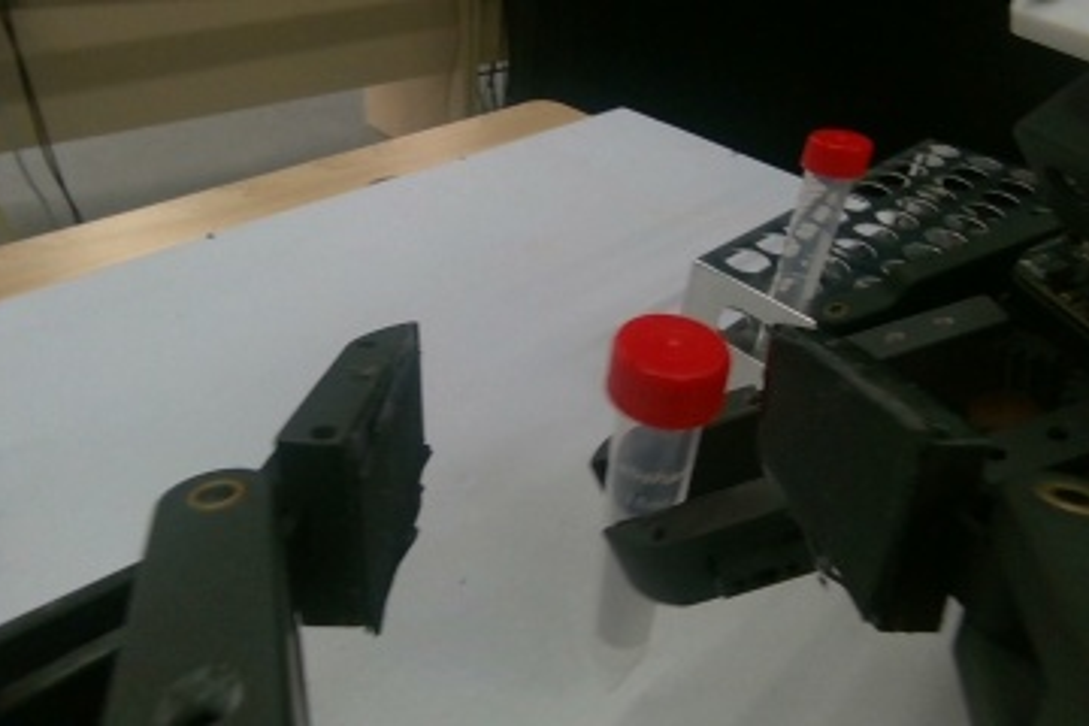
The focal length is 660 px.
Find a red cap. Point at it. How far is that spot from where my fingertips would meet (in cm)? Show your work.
Where the fingertips would meet: at (584, 374), depth: about 11.2 cm
Red cap: at (670, 358), depth: about 10.9 cm
Ahead = object depth - fingertip depth = 10.9 - 11.2 = -0.3 cm
Right of the fingertips: about 1.4 cm
Down from the fingertips: about -0.3 cm
Total distance = sqrt(ahead^2 + right^2 + down^2) = sqrt((-0.3)^2 + 1.4^2 + (-0.3)^2) = 1.5 cm
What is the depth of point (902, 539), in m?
0.069
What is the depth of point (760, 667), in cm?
21.8
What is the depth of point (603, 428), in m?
0.299
